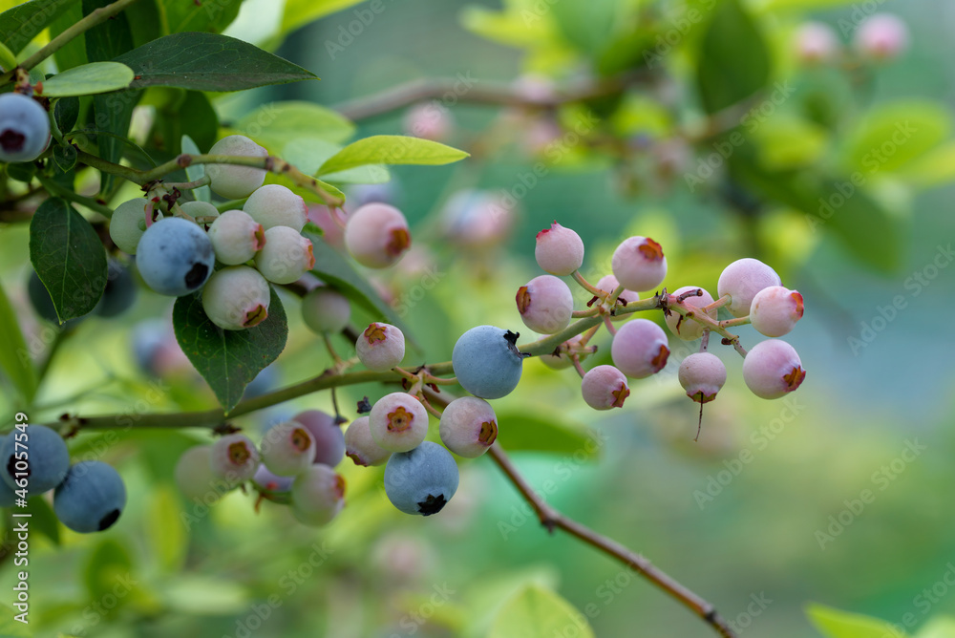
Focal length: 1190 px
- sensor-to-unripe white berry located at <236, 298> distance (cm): 23
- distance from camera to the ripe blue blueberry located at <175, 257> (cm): 22
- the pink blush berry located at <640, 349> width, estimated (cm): 1
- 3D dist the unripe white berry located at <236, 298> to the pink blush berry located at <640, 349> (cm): 8
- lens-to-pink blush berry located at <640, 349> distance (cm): 23
